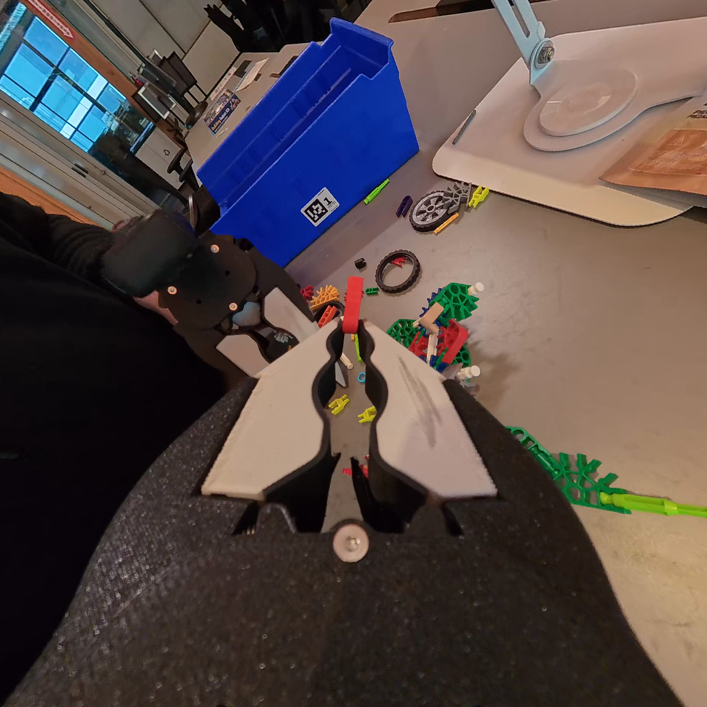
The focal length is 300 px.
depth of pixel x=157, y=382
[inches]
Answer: approx. 11.8 inches
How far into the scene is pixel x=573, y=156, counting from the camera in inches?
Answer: approx. 9.2 inches
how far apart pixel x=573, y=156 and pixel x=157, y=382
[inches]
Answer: approx. 16.5 inches
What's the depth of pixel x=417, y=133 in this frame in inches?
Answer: approx. 14.3 inches
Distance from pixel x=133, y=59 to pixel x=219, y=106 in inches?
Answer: approx. 210.5 inches
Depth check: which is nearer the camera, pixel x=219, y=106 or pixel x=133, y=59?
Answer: pixel x=219, y=106
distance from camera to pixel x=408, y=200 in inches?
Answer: approx. 12.4 inches
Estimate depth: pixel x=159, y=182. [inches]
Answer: approx. 99.8 inches
